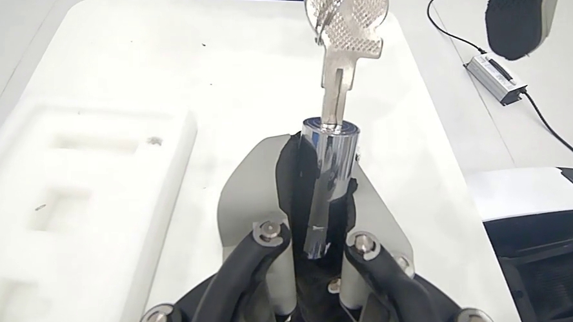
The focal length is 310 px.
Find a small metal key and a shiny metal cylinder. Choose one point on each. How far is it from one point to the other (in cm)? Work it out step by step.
Small metal key: at (345, 11), depth ≈ 9.5 cm
Shiny metal cylinder: at (333, 144), depth ≈ 9.6 cm
Difference in the image plane ≈ 4.2 cm
Depth difference = 9.6 - 9.5 = 0.1 cm
Distance = √(difference in the image plane² + depth difference²) = √(4.2² + 0.1²) = 4.2 cm
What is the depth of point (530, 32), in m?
0.103
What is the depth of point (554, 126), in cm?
139.2
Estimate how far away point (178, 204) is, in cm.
35.4
